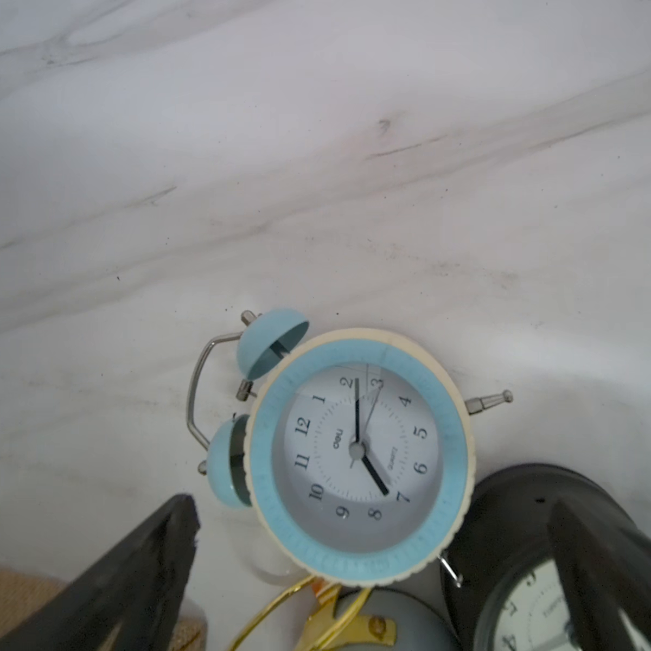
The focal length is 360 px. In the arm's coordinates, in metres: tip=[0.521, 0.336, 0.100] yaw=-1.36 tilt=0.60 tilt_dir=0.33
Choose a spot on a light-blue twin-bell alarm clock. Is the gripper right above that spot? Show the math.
Light-blue twin-bell alarm clock: pixel (358, 451)
Spot straight below the gripper: (380, 486)
Error right in the image ≈ -0.008 m
Error up in the image ≈ 0.010 m
Image right, in the arm's axes = (cos(yaw), sin(yaw)) = (cos(-1.36), sin(-1.36)) = (0.209, -0.978)
Image up, in the arm's axes = (-sin(yaw), cos(yaw)) = (0.978, 0.209)
Move = error right × image right + error up × image up = -0.008 × (0.209, -0.978) + 0.010 × (0.978, 0.209) = (0.008, 0.010) m
New position = tip + move = (0.521, 0.336) + (0.008, 0.010) = (0.529, 0.346) m
Distance to move = √(0.008² + 0.010²) = 0.013 m
Lined up (within 0.02 m)? 0.013 < 0.02, so yes
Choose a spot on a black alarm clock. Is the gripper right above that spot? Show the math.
Black alarm clock: pixel (516, 524)
Spot straight below the gripper: (380, 486)
Error right in the image ≈ 0.049 m
Error up in the image ≈ -0.017 m
Image right, in the arm's axes = (cos(yaw), sin(yaw)) = (cos(-1.36), sin(-1.36)) = (0.209, -0.978)
Image up, in the arm's axes = (-sin(yaw), cos(yaw)) = (0.978, 0.209)
Move = error right × image right + error up × image up = 0.049 × (0.209, -0.978) + (-0.017) × (0.978, 0.209) = (-0.006, -0.051) m
New position = tip + move = (0.521, 0.336) + (-0.006, -0.051) = (0.515, 0.285) m
Distance to move = √((-0.006)² + (-0.051)²) = 0.051 m
Lined up (within 0.02 m)? 0.051 ≥ 0.02, so no
